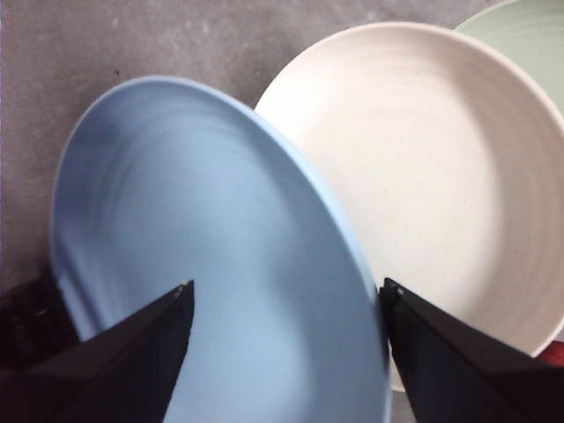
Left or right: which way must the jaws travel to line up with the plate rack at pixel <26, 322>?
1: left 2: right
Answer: 1
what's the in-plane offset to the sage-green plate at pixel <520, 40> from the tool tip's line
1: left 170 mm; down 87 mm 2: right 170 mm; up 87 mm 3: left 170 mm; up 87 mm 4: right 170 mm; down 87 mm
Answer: 2
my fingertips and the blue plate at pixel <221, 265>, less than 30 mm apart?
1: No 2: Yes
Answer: 1
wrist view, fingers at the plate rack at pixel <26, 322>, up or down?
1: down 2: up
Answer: 1
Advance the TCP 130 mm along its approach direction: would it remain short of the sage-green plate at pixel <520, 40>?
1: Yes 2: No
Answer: 1
